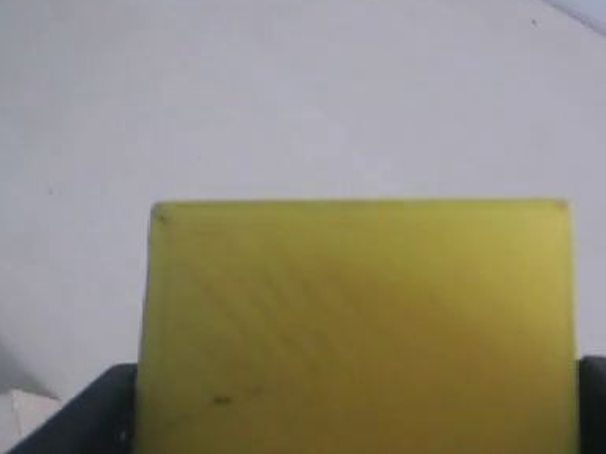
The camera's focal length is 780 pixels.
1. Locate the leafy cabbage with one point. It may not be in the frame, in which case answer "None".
None
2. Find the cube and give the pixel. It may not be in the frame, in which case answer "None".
(356,312)
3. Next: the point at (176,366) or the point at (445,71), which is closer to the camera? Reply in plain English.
In this photo, of the point at (176,366) and the point at (445,71), the one closer to the camera is the point at (176,366).
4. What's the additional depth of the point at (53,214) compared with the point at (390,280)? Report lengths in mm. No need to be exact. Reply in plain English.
From the viewpoint, the point at (53,214) is farther than the point at (390,280) by approximately 281 millimeters.
